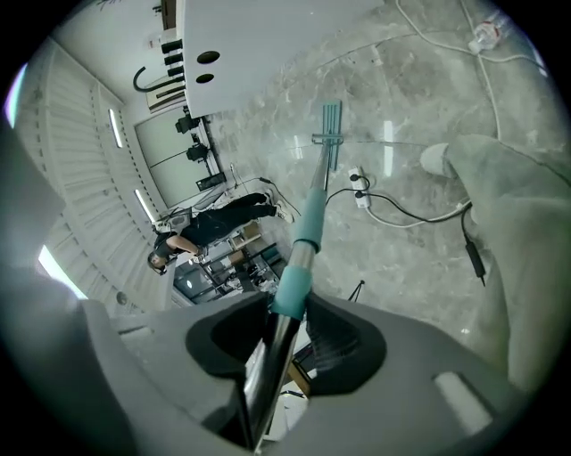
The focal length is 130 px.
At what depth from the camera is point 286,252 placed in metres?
2.308

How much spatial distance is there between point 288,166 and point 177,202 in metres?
5.277

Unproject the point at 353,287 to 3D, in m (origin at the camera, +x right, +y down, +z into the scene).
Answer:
(0.585, 0.522, 1.042)

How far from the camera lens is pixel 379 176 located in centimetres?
51.2

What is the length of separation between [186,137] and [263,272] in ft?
17.686

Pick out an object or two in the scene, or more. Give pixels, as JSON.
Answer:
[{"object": "pole", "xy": [308, 223]}]

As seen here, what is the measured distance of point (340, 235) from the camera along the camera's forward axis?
3.041ft

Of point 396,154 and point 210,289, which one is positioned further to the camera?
point 210,289

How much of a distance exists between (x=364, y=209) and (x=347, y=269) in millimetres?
569

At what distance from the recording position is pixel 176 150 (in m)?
3.696

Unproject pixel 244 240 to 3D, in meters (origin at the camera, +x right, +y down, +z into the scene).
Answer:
(-1.009, 0.315, 3.201)

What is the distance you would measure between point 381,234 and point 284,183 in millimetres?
966

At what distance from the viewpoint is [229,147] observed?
8.053ft

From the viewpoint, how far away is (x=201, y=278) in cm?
510.3

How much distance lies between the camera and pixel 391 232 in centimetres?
57.4

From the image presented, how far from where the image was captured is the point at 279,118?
2.829ft

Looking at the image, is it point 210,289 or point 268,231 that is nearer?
point 268,231

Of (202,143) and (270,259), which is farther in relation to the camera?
(202,143)
